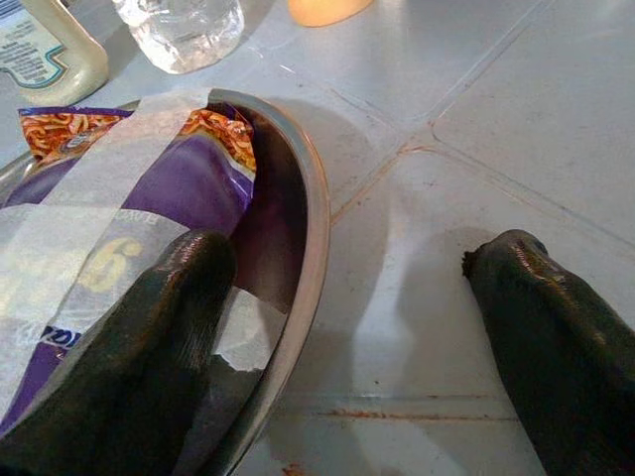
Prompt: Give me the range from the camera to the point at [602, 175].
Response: 109 mm

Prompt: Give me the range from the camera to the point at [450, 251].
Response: 107 mm

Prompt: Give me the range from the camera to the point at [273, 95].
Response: 184 mm

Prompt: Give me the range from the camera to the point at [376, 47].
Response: 183 mm

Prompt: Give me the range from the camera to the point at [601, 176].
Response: 110 mm

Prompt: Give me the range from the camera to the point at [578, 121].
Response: 122 mm

